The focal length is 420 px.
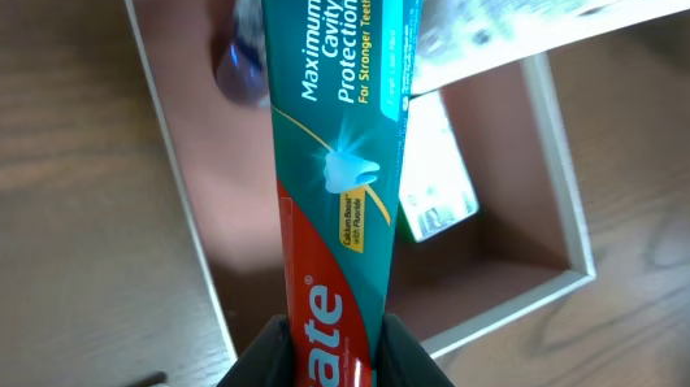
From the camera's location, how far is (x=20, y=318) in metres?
0.217

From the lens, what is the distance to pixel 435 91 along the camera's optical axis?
0.895ft

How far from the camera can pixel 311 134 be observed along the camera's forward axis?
6.9 centimetres

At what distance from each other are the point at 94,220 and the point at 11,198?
4.2 cm

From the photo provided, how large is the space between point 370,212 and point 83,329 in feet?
0.749

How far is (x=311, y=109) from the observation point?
6.8cm

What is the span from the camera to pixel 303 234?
73 millimetres

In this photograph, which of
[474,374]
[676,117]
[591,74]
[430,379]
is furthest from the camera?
[676,117]

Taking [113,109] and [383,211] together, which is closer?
[383,211]

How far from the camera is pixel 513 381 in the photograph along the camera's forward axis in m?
0.328

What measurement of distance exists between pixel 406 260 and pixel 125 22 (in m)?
0.230

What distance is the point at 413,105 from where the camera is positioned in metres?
0.266

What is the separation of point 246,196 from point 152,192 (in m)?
0.054

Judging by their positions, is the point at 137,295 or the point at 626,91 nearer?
the point at 137,295

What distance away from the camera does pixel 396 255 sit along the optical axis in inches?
11.46

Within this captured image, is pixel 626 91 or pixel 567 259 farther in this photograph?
pixel 626 91

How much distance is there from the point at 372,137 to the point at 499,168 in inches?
8.99

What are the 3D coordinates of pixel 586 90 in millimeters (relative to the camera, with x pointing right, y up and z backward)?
(200, 86, -356)

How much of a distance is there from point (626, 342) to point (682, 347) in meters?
0.069

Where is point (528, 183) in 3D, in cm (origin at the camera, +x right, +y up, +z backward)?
(10.9, 0.6, -25.8)

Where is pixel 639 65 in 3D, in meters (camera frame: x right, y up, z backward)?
(0.259, 0.113, -0.378)

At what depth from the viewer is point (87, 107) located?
229mm

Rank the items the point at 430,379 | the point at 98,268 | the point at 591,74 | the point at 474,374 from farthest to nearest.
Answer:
1. the point at 591,74
2. the point at 474,374
3. the point at 98,268
4. the point at 430,379
